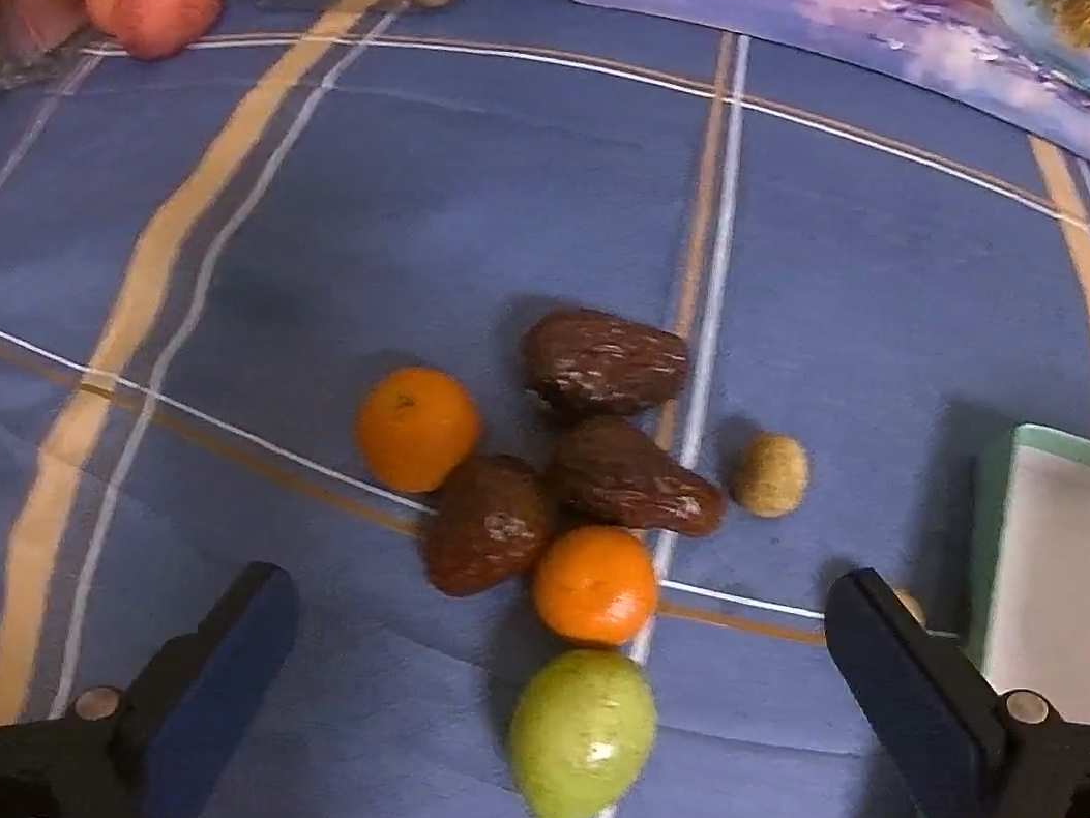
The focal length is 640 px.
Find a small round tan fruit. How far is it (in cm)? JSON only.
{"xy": [769, 473], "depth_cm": 18.6}
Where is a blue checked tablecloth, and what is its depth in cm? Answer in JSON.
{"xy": [340, 233], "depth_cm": 24.4}
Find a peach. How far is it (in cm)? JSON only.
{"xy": [155, 0], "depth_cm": 27.9}
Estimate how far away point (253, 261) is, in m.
0.239
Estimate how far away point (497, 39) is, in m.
0.302
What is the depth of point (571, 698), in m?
0.146
